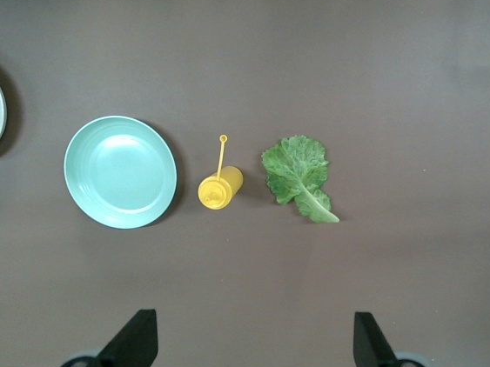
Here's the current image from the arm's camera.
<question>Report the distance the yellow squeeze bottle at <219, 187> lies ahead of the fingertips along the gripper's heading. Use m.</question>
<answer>0.305 metres</answer>
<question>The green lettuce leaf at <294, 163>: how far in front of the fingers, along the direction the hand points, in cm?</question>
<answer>43.6 centimetres</answer>
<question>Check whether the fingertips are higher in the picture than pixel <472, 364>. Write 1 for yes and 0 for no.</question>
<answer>1</answer>
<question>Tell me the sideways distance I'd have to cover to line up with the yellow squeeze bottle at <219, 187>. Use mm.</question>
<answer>left: 70 millimetres</answer>
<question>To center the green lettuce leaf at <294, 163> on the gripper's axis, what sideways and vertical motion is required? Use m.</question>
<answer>right: 0.039 metres, up: 0.069 metres</answer>
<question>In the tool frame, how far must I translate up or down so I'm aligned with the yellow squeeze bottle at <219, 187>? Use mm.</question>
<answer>up: 38 millimetres</answer>
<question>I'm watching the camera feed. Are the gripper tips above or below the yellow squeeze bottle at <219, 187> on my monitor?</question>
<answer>below</answer>
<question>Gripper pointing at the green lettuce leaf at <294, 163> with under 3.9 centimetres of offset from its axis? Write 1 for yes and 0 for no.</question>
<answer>0</answer>
